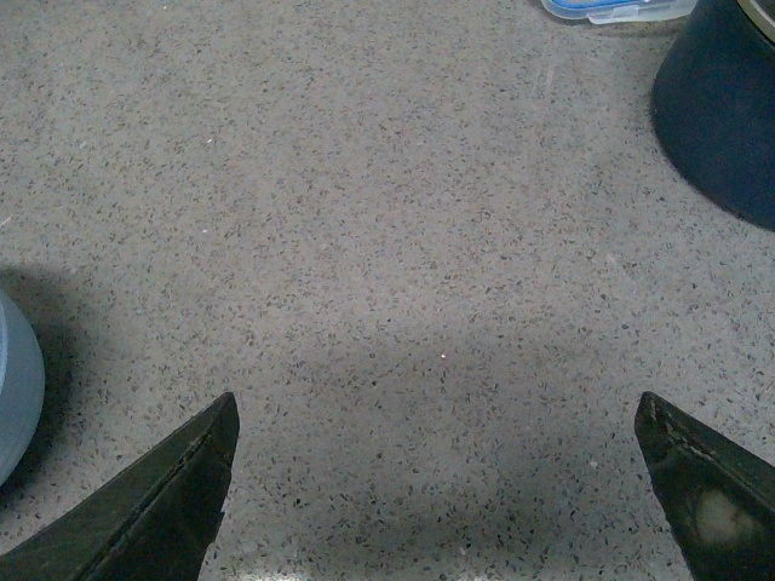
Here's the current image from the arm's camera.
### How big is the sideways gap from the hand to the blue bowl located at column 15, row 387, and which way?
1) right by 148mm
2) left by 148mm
2

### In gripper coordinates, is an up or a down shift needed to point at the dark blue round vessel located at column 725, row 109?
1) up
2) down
1

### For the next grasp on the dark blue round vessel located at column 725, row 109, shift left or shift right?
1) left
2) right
2

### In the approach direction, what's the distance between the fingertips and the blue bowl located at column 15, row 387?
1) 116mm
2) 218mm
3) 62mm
3

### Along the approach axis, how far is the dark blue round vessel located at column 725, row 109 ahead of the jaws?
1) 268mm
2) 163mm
2

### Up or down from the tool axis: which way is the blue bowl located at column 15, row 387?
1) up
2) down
2

